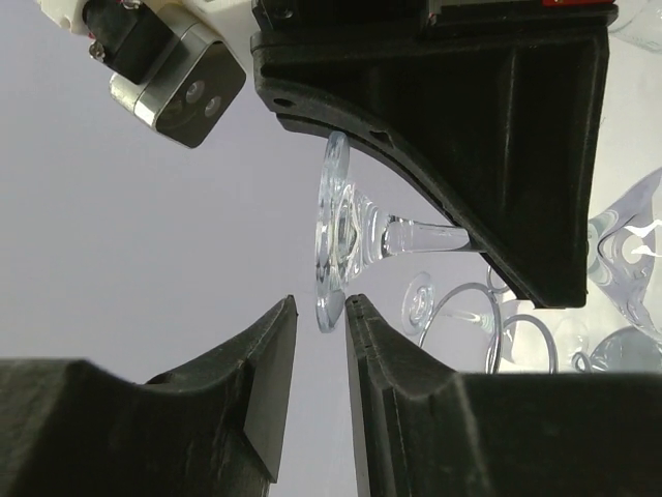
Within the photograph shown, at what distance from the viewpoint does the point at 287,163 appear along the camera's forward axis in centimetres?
60.0

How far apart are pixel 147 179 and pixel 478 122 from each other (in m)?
0.456

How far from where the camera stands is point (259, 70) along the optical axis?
0.119 metres

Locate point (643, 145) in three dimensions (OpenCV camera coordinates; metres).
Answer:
(0.376, -0.131, 0.485)

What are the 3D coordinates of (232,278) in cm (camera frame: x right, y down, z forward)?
(-13.5, 3.2, 53.7)

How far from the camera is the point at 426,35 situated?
0.113 meters

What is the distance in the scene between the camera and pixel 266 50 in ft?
0.384

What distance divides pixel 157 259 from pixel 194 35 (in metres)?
0.398

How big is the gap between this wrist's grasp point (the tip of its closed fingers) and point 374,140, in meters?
0.062

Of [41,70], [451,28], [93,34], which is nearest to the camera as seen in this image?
[451,28]

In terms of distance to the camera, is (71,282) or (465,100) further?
(71,282)

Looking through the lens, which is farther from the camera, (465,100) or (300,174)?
(300,174)

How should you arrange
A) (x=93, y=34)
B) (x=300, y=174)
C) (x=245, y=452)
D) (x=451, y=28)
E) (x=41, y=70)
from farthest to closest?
(x=300, y=174) → (x=41, y=70) → (x=93, y=34) → (x=451, y=28) → (x=245, y=452)

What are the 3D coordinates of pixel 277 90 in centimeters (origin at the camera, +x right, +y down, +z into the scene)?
(-1.7, -4.8, 12.0)

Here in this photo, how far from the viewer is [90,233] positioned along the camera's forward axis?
455 mm

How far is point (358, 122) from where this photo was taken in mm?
126

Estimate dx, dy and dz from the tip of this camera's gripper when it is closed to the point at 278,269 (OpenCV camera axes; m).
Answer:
(-0.072, 0.005, 0.432)

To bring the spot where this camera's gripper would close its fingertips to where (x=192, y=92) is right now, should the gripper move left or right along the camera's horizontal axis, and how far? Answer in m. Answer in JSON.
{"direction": "left", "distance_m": 0.046}

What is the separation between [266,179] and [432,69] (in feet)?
1.594

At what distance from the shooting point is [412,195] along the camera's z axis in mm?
678

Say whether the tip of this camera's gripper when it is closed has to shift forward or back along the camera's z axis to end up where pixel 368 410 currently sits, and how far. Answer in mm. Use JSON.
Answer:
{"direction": "back", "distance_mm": 69}

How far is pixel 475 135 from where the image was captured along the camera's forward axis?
0.411 feet

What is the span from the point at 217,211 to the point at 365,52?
455 mm

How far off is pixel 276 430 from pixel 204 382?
0.040 metres

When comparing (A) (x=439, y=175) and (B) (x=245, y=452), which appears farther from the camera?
(A) (x=439, y=175)

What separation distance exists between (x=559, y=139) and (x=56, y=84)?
516mm

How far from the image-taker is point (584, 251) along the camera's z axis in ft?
0.422
